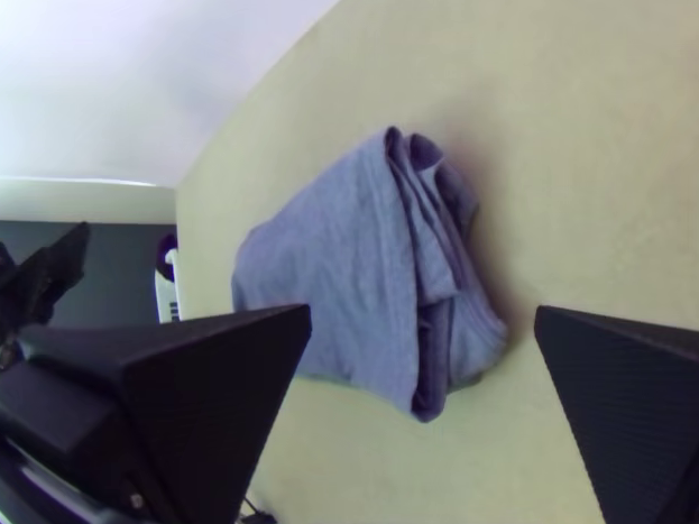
Q1. How far from the camera would you say point <310, 459> is in centimetres? No need to be exact.
A1. Approximately 42 cm.

Q2. Point <270, 354> vs point <561, 168>, which is nearer the lens?
A2. The nearer one is point <270, 354>.

Q3. the depth at point <576, 398> in centimetres? No need to be exact.
A3. Point <576, 398> sits about 8 cm away.

Q4. Of point <150, 299> and point <634, 27>, which is a longer way from the camera?
A4. My answer is point <150, 299>.

Q5. Depth estimate for point <448, 257>, please. Answer in centimetres. No need to be exact.
A5. About 21 cm from the camera.

